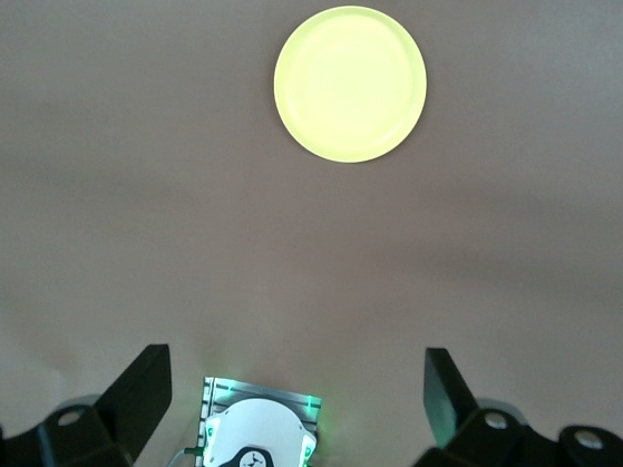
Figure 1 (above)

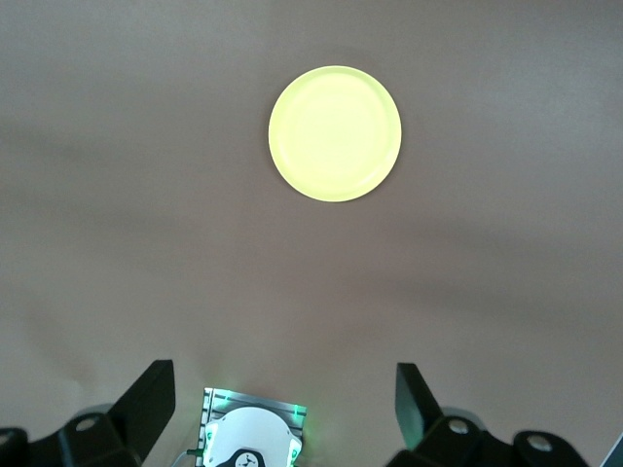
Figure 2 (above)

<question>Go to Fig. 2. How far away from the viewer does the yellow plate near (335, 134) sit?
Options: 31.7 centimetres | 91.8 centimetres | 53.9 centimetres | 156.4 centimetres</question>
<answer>53.9 centimetres</answer>
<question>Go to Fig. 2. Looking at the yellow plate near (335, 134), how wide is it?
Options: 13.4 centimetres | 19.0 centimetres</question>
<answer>19.0 centimetres</answer>
